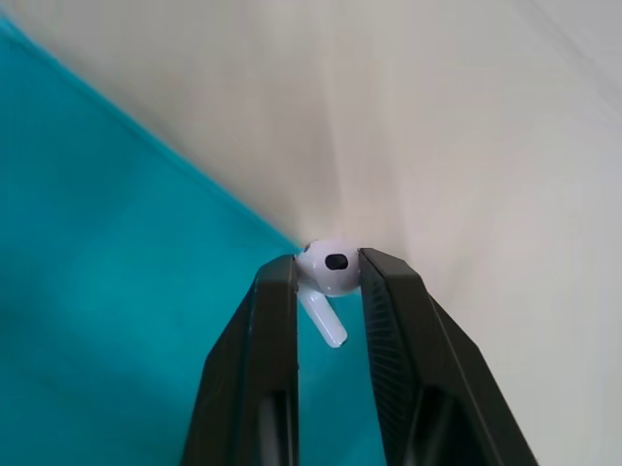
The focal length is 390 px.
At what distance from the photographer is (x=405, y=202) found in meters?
0.143

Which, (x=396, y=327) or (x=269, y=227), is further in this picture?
(x=269, y=227)

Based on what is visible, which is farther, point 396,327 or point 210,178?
point 210,178

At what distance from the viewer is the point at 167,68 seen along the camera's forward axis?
0.120 metres

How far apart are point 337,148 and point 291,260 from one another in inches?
2.47

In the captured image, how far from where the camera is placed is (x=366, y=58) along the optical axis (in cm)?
13.8

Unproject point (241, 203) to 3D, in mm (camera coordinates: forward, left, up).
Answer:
(127, 23, 9)

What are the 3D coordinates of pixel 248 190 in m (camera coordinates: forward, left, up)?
(0.128, 0.021, 0.014)

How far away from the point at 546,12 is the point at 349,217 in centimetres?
11.1

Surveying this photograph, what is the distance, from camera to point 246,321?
7.0 centimetres

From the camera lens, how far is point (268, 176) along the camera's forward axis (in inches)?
5.15

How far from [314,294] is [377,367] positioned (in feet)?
0.100

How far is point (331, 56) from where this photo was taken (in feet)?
0.445

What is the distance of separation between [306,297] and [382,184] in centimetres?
5.7

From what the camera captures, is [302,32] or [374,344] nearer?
[374,344]

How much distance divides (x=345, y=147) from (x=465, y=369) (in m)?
0.092

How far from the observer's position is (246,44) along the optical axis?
0.420 feet

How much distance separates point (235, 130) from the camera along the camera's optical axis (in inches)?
5.02

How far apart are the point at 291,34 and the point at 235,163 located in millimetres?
48

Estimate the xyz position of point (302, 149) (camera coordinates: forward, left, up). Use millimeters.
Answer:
(134, 3, 29)

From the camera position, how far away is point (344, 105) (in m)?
0.137
